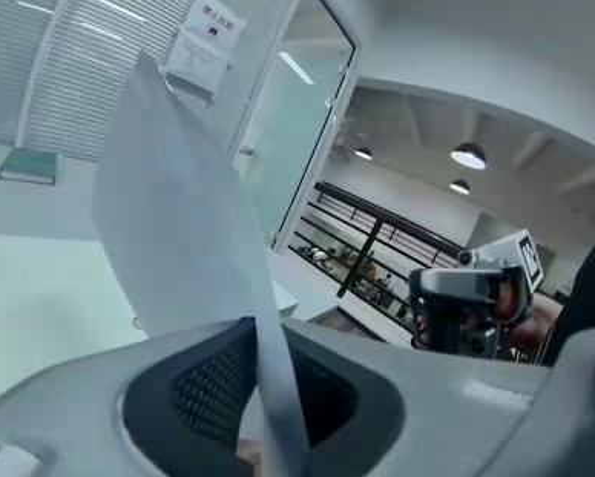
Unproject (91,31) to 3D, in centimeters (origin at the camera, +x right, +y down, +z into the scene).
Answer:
(-80.8, -82.0, 47.3)

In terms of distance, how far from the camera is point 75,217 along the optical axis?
16.22 inches

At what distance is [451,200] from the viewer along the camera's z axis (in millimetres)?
5410

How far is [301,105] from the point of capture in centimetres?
185.2

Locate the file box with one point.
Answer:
(26,307)

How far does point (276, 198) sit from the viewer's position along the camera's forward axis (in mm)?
2230

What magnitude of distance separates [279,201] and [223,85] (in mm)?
1283

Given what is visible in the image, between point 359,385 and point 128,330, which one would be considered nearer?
point 359,385

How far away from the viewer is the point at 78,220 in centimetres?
40.9

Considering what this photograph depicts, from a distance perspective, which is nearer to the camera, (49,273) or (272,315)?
(272,315)

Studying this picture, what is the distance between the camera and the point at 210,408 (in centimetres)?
7.7

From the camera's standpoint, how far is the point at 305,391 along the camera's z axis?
88 mm

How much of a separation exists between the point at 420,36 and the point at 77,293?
288.8 centimetres

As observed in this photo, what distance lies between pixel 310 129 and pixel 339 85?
52.7 centimetres

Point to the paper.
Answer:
(175,227)

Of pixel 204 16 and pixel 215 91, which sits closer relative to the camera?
pixel 204 16

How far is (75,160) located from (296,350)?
1143mm

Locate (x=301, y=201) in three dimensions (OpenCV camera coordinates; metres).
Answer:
(0.040, -0.349, 2.193)

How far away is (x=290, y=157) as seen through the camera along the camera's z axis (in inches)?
82.04
